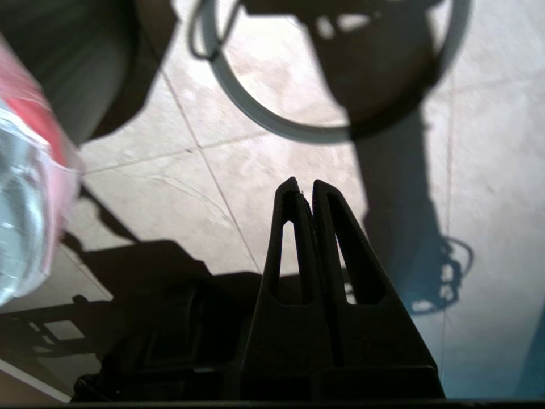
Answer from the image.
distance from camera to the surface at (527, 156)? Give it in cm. That's 45.1 centimetres.
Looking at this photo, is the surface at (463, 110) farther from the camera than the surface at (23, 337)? No.
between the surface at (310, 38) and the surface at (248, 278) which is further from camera The surface at (248, 278).
